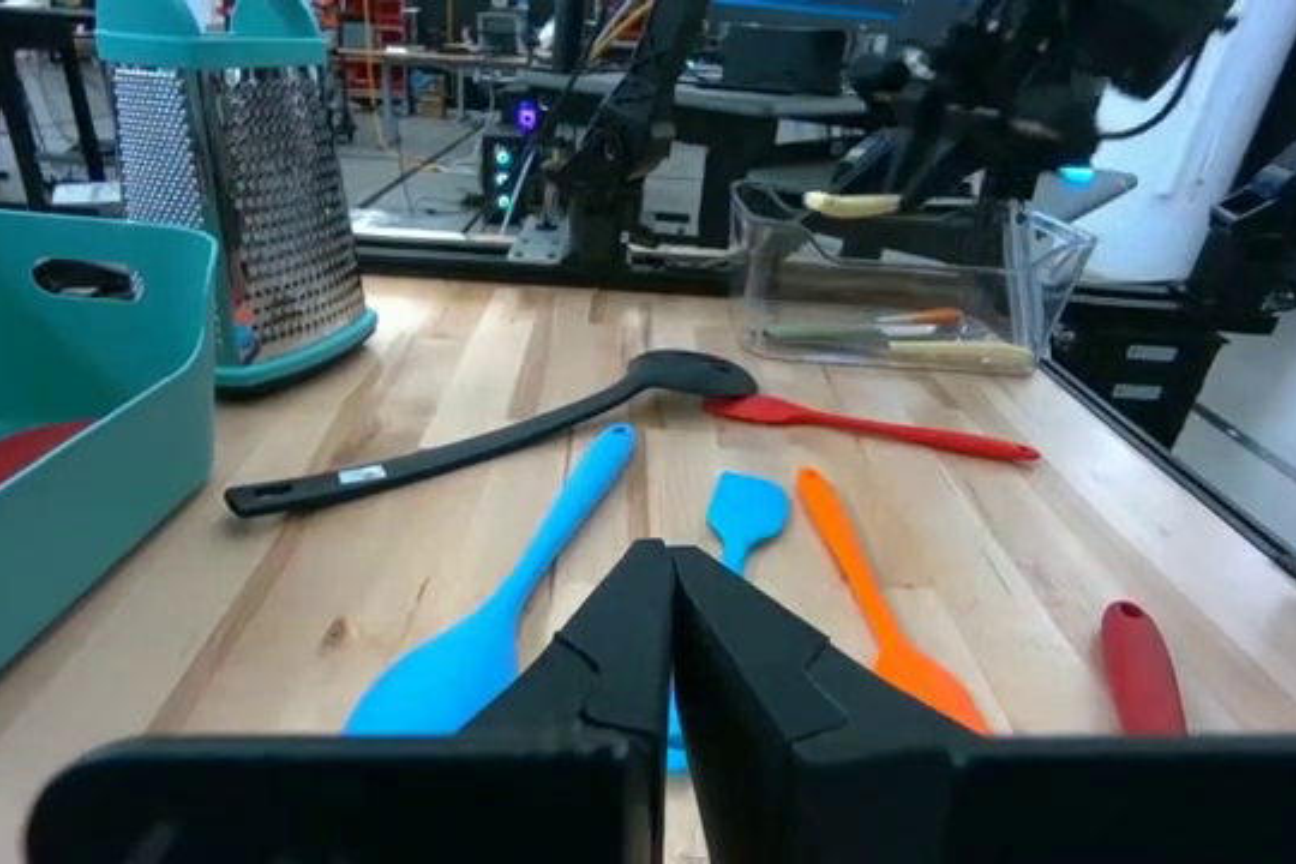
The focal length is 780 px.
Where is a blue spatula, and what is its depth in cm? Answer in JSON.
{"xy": [747, 507], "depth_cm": 40.1}
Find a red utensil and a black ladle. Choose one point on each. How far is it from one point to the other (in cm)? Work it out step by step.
Red utensil: pixel (1136, 661), depth ≈ 29.9 cm
Black ladle: pixel (694, 373), depth ≈ 51.1 cm
Gap in the image plane ≈ 19.5 cm
Depth gap = 51.1 - 29.9 = 21.2 cm
Total distance = √(gap in the image plane² + depth gap²) = √(19.5² + 21.2²) = 28.8 cm
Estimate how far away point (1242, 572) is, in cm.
38.2
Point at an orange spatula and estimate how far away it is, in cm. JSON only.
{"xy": [903, 663], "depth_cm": 30.4}
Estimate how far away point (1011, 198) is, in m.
0.679
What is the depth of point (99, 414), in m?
0.425
